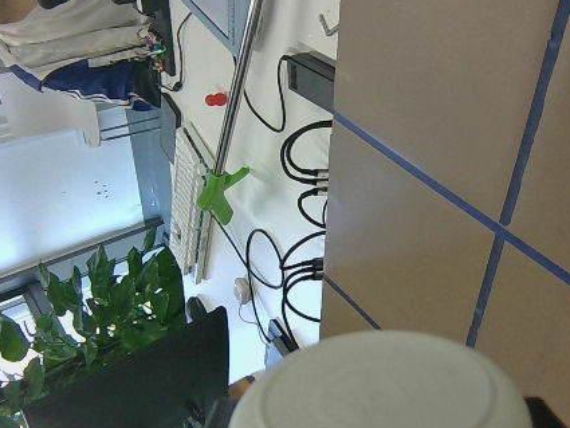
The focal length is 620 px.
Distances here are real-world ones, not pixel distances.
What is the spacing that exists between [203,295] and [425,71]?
1.125m

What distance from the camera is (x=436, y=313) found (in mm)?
636

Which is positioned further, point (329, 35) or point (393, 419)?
point (329, 35)

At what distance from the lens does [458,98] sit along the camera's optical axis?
1.660 ft

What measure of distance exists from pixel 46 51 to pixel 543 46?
1.303 meters

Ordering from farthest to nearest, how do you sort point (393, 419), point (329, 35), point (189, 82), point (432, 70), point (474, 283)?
point (189, 82) → point (329, 35) → point (474, 283) → point (432, 70) → point (393, 419)

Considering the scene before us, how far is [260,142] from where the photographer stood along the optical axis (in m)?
1.006

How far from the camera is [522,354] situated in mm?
549

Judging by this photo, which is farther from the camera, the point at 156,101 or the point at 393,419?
the point at 156,101

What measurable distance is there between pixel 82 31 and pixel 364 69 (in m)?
1.046

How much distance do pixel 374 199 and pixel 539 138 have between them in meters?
0.233

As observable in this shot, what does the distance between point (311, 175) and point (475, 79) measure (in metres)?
0.351

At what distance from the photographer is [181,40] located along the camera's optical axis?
112.8 cm

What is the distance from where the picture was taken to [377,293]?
72.2cm

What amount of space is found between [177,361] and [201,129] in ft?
1.441

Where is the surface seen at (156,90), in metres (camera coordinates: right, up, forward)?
(-0.325, 0.313, 1.599)

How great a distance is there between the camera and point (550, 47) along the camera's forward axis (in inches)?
16.34

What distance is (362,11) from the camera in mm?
569

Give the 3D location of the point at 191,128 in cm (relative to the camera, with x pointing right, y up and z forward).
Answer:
(-18.2, 16.8, 122.6)

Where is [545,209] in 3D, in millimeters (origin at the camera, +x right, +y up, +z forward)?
(202, 3, 468)

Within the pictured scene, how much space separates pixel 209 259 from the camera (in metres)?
1.416

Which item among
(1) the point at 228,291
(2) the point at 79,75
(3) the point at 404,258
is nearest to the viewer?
(3) the point at 404,258

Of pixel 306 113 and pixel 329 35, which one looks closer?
pixel 329 35
